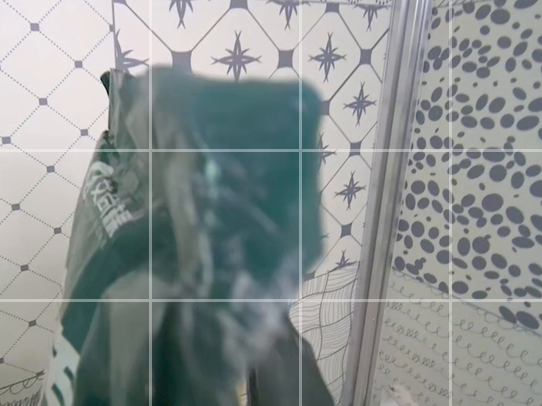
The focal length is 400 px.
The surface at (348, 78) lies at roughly 560 mm from the camera.
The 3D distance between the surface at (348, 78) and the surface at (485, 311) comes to 324 mm.
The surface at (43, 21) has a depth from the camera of 296 mm.
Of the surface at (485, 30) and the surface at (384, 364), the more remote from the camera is the surface at (384, 364).
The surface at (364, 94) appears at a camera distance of 589 mm.
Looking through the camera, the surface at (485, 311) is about 586 mm away.
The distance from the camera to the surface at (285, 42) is 475 mm.
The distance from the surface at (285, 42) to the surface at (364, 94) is 159 mm.
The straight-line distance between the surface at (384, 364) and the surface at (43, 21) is 674 mm.
